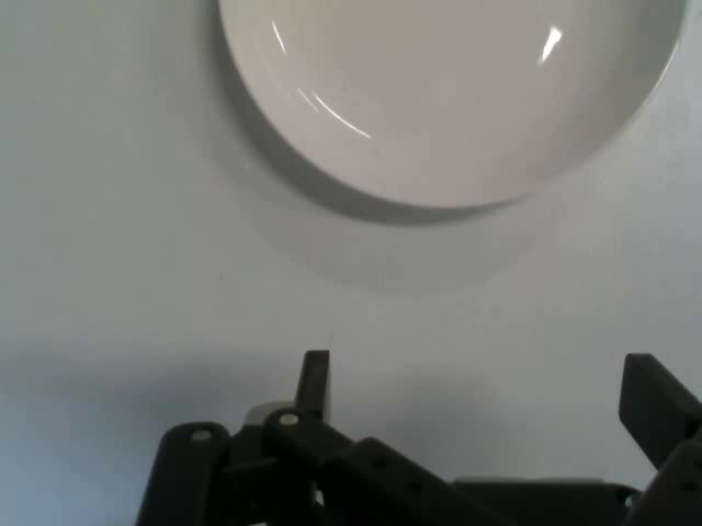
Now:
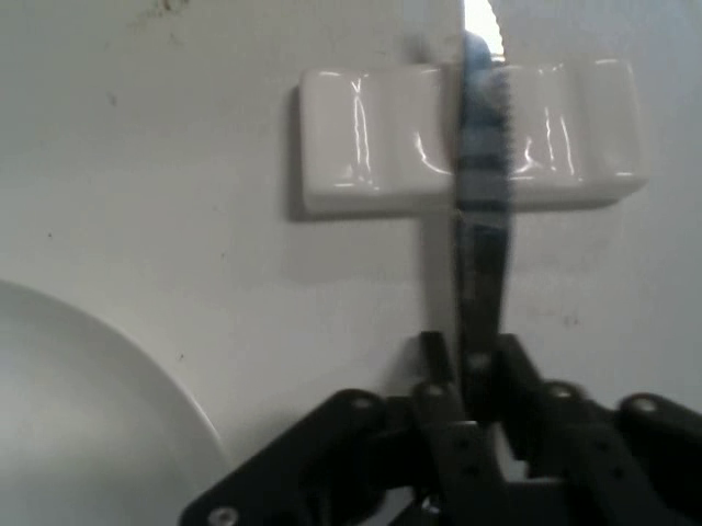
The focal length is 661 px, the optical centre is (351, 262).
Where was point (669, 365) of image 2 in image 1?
out of view
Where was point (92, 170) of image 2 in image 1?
out of view
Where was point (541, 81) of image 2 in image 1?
out of view
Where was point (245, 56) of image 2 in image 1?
out of view
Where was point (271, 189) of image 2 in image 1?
out of view
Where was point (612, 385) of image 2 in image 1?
out of view
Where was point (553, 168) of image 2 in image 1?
out of view
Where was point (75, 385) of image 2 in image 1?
out of view
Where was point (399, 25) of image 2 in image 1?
out of view
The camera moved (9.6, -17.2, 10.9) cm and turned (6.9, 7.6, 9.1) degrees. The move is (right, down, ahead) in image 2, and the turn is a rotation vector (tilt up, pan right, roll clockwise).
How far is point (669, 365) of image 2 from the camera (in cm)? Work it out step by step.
In image 1: out of view, so can't triangulate
Estimated depth ~ 21.2 cm
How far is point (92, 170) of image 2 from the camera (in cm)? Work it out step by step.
In image 1: out of view, so can't triangulate
Estimated depth ~ 20.7 cm
